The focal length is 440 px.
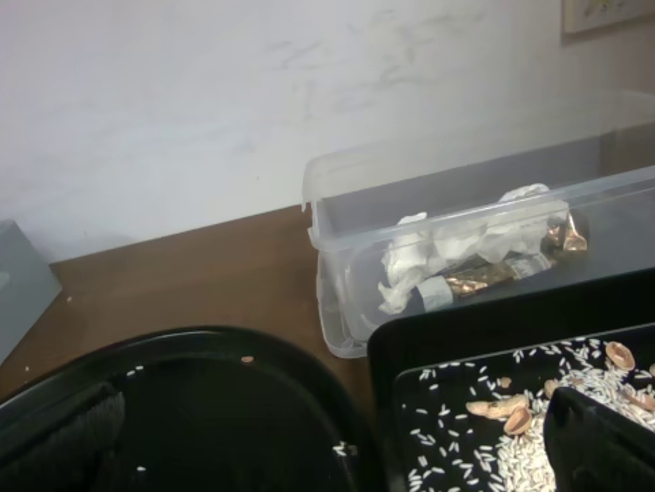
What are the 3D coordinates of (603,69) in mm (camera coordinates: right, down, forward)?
(353, -226, 556)

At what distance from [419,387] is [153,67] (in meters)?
0.479

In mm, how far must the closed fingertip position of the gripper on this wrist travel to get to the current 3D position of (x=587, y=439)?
49

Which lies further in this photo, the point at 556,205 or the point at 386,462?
the point at 556,205

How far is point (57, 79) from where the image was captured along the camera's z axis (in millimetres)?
540

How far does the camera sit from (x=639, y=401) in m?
0.253

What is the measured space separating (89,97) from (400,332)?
49.1cm

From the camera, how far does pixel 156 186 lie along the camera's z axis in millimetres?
611

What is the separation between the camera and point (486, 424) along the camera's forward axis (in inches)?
10.45

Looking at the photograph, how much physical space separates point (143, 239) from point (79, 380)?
28.9 centimetres

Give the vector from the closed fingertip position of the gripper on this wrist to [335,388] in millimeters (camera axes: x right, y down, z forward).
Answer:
(5, 64, 213)

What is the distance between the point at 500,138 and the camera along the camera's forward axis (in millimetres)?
443

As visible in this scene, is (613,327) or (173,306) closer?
(613,327)

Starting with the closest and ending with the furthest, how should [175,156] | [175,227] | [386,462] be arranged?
1. [386,462]
2. [175,156]
3. [175,227]

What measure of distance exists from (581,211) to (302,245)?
1.008 ft

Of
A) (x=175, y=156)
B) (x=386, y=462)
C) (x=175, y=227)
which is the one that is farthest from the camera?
(x=175, y=227)

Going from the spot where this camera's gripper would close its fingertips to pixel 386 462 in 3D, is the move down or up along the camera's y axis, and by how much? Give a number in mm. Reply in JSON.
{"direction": "down", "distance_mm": 85}

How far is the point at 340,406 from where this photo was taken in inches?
11.73

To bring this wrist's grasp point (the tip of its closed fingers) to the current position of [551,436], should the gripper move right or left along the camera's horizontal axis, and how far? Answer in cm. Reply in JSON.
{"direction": "right", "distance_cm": 4.6}

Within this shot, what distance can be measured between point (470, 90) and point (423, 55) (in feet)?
0.252

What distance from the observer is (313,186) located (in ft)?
1.348

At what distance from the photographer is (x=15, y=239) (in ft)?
1.710

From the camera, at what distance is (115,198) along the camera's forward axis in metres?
0.616

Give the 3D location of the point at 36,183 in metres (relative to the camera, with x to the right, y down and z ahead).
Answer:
(-0.396, -0.084, 0.601)

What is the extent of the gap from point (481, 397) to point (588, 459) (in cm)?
21.8

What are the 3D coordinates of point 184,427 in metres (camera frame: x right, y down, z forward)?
(-0.103, 0.131, 0.320)

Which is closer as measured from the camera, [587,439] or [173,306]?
[587,439]
